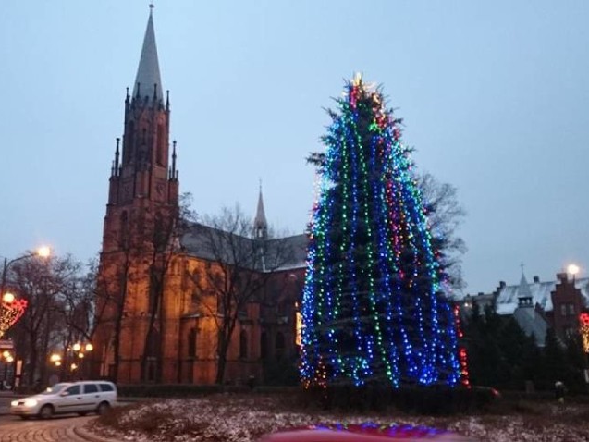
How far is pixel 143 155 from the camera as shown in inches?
2700

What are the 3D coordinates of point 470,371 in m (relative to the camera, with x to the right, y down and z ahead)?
(12.26, 10.51, 44.22)

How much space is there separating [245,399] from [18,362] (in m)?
51.7

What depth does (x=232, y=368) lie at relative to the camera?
63.7m

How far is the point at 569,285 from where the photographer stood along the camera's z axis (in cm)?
6897

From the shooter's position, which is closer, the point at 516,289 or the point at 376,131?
the point at 376,131

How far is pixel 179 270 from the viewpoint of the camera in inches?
2448

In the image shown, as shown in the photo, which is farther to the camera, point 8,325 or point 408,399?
point 8,325

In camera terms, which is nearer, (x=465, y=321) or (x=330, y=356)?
(x=330, y=356)

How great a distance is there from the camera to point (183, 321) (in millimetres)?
63071

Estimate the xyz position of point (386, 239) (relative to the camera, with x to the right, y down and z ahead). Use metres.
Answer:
(3.08, 0.64, 21.20)

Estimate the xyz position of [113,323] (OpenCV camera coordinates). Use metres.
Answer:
(-18.42, 10.39, 62.04)

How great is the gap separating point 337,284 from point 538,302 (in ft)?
191

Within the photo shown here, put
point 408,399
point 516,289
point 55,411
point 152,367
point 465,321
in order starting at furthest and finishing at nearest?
point 516,289, point 152,367, point 465,321, point 55,411, point 408,399

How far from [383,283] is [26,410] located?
15145mm

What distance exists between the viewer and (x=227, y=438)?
533 inches

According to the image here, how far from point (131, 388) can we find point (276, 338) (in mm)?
24867

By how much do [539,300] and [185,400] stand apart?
61.1 meters

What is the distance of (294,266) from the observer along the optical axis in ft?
229

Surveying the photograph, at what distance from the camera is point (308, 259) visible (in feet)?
74.0

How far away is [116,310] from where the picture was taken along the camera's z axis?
5723 cm

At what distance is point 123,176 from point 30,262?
18.2m

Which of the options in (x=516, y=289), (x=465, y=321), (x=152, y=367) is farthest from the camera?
(x=516, y=289)
